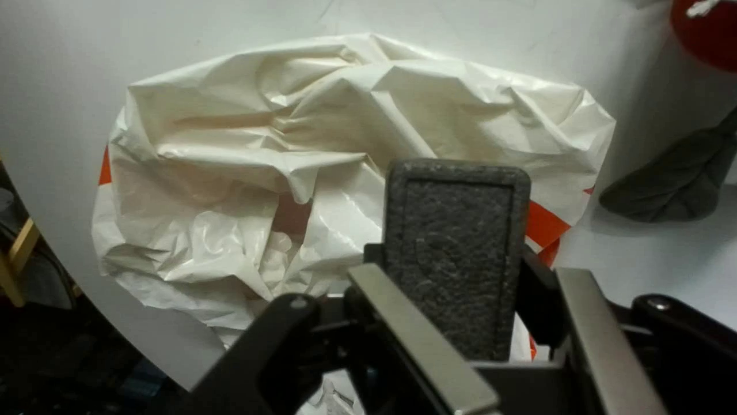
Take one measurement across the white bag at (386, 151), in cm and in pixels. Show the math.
Actual size: about 32.3 cm
Edge pixels: (94, 238), (587, 92)
Size in the image = sqrt((587 - 94)^2 + (238 - 92)^2) = 514 px
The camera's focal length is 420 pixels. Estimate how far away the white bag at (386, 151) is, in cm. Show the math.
Depth = focal length * actual size / size in the image = 420 * 32.3 / 514 = 26.4 cm
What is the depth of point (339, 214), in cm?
30.2
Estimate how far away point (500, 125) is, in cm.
23.9
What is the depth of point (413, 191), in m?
0.147
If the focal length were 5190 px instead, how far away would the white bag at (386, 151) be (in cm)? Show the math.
Depth = focal length * actual size / size in the image = 5190 * 32.3 / 514 = 326.1 cm
